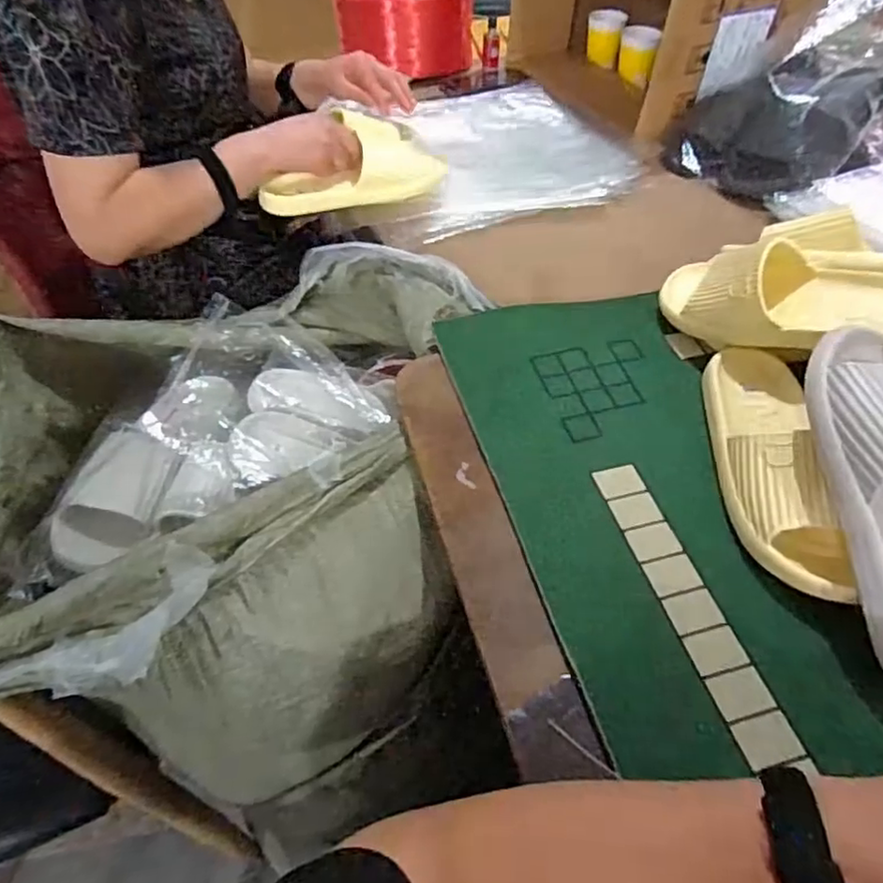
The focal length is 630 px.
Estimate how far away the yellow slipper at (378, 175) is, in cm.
82.9
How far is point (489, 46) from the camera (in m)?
1.188
